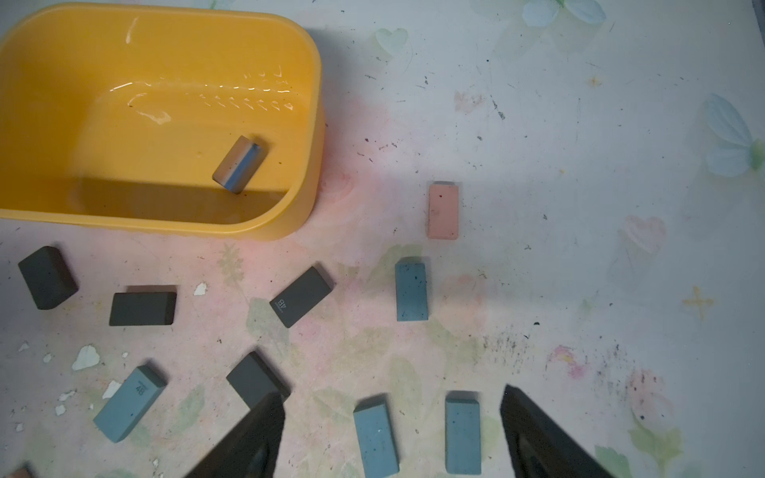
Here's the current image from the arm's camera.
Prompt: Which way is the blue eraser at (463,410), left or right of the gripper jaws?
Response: right

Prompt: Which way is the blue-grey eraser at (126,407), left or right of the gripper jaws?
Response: left

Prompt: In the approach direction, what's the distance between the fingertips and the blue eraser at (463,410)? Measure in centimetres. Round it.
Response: about 7 cm

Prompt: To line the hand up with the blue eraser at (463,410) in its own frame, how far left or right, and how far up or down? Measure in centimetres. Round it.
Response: right by 6 cm, down by 11 cm

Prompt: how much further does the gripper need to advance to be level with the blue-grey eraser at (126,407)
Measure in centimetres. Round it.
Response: about 7 cm

